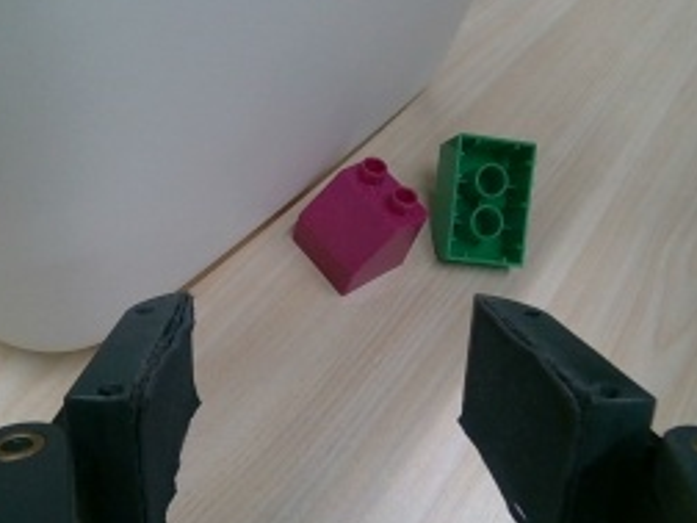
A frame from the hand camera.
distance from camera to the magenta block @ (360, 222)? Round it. ~8 in.
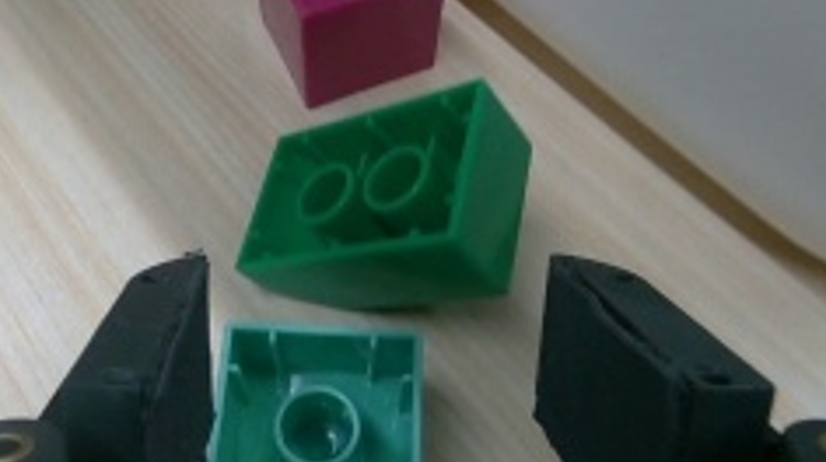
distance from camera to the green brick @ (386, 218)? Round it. ~5 in.
